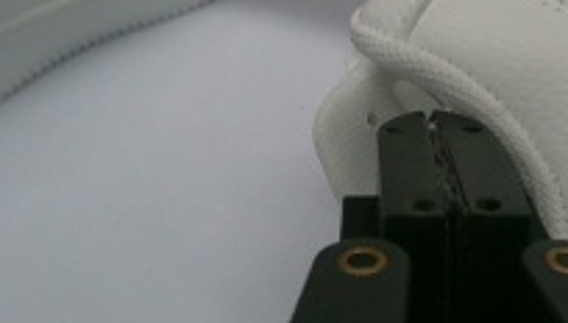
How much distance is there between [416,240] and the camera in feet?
0.255

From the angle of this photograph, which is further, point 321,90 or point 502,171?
point 321,90

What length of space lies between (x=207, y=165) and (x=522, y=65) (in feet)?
0.538

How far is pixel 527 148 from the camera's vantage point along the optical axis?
0.293ft

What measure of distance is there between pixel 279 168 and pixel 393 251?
161mm

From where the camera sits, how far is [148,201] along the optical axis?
24.1 cm

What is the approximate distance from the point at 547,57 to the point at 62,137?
226mm

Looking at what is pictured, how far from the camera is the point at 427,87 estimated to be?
10.1 cm

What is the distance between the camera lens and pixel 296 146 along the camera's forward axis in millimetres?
238

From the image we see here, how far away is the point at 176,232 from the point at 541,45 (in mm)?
160

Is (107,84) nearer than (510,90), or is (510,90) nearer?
(510,90)

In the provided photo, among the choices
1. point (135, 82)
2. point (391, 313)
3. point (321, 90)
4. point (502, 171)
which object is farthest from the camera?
point (135, 82)

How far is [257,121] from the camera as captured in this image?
251mm

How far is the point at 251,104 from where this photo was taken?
0.258m

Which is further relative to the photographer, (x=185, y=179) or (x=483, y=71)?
(x=185, y=179)

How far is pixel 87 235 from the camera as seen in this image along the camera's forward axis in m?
0.239

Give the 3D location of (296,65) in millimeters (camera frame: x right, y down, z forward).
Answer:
(6, -42, 267)

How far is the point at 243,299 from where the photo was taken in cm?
20.4

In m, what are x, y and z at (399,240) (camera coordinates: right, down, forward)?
(0.015, 0.010, 0.078)

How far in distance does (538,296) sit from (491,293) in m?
0.013

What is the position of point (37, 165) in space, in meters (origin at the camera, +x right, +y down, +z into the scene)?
(-0.100, 0.001, 0.269)

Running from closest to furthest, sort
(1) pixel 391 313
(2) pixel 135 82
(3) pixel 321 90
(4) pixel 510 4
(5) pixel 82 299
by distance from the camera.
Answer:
1. (1) pixel 391 313
2. (4) pixel 510 4
3. (5) pixel 82 299
4. (3) pixel 321 90
5. (2) pixel 135 82

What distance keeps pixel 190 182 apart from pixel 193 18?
103mm
